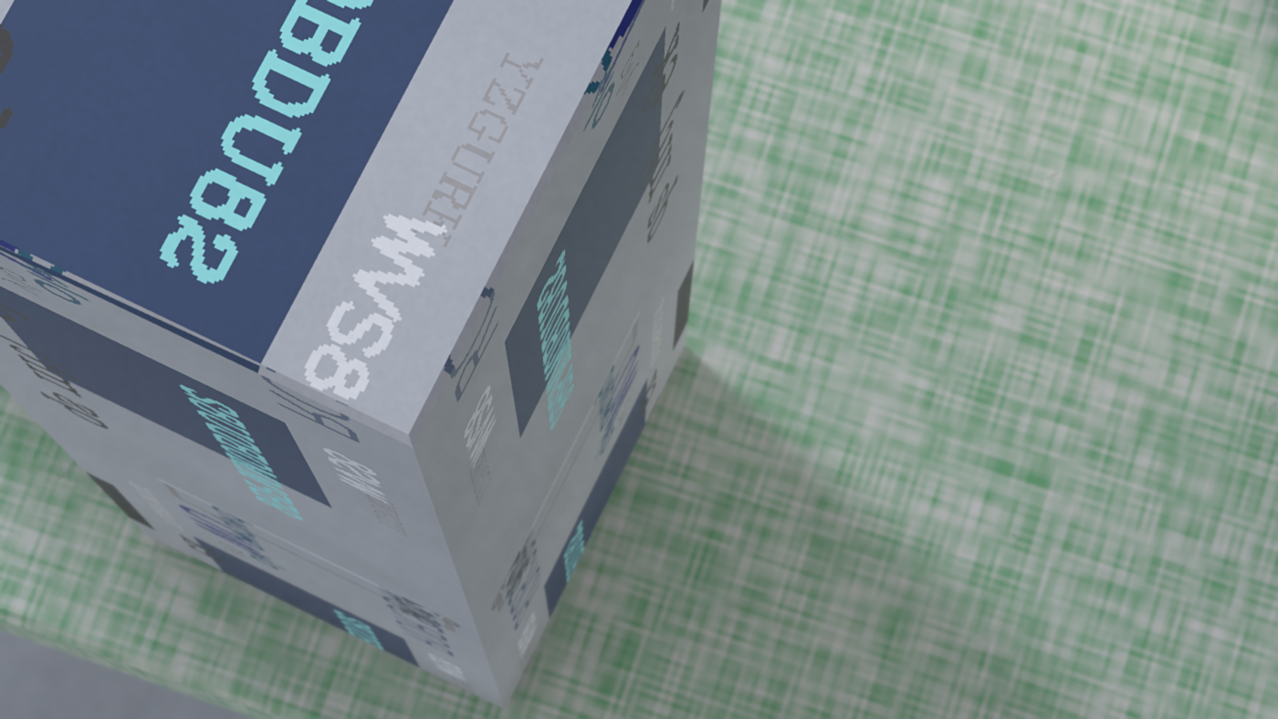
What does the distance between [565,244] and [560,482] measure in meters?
0.10

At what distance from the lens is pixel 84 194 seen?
25.9 cm

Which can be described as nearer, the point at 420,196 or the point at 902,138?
the point at 420,196

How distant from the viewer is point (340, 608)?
1.432 feet

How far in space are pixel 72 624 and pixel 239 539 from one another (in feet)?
0.25

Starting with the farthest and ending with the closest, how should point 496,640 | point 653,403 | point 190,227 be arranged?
1. point 653,403
2. point 496,640
3. point 190,227

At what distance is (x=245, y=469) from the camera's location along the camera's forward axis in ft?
1.07

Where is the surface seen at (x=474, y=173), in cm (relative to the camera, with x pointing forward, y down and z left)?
(26.0, -1.8, 1.6)

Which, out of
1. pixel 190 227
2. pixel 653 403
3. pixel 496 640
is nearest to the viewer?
pixel 190 227

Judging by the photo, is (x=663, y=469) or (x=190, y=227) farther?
(x=663, y=469)

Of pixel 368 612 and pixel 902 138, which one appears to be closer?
pixel 368 612

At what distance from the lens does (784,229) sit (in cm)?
49.1

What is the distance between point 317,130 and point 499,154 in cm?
1.8

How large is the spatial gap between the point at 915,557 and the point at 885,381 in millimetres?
32

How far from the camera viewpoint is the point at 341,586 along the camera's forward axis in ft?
1.32

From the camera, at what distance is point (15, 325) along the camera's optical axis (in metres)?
0.30

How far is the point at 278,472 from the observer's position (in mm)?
316

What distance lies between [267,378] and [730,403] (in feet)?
0.76

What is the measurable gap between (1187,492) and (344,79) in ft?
0.84

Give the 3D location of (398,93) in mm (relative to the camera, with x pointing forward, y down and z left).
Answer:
(262, -25, 23)

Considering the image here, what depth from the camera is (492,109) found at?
0.858 ft

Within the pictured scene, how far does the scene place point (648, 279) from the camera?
381 millimetres

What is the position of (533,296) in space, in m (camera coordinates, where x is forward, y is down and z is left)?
(0.285, -0.006, 0.011)
